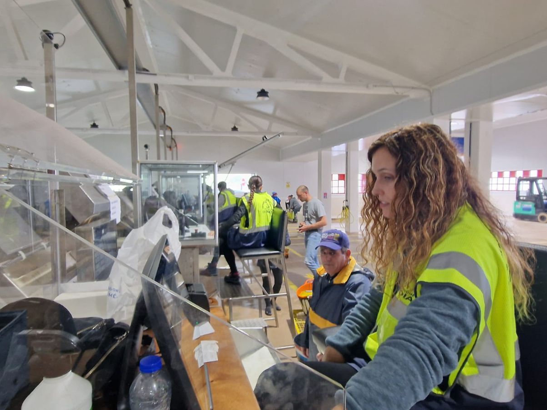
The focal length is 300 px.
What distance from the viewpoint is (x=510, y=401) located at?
740 millimetres

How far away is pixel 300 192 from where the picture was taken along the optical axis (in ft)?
14.8

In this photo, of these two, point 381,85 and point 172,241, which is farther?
point 381,85

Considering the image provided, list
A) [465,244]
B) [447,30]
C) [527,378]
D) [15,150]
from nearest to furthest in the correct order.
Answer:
[15,150], [465,244], [527,378], [447,30]

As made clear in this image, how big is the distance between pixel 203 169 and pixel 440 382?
2879 millimetres

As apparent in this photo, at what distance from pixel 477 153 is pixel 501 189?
34.4ft

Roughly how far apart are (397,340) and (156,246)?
3.13 feet

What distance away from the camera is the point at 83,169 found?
2.88 ft

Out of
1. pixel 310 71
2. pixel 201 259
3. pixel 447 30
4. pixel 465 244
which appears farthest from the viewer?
pixel 201 259

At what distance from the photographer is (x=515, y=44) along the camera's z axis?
2904mm

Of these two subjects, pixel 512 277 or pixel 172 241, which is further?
pixel 172 241

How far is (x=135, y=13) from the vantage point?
3.07 meters

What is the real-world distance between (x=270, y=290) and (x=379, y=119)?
3.56 metres

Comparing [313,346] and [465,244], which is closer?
[465,244]

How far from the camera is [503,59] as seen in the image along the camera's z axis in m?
3.16

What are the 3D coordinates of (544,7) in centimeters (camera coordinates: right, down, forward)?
(203, -149, 240)

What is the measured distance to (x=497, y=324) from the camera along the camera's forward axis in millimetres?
706

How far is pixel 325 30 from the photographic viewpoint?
3173 mm

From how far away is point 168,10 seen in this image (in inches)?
133

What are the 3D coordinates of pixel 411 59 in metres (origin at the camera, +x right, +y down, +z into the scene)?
(1.52, -1.61, 3.44)

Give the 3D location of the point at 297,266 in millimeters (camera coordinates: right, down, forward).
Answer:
(378, 1027, 5063)

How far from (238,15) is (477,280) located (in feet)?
11.2

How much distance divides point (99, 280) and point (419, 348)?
1.36m
